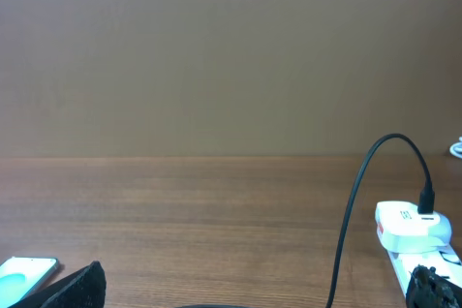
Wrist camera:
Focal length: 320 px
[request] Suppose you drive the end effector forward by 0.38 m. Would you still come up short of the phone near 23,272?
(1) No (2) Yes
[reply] 1
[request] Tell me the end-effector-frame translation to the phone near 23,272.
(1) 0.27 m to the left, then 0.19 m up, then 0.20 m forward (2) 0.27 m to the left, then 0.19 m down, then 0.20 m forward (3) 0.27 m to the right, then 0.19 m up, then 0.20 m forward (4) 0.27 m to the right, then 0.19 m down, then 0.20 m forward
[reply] 2
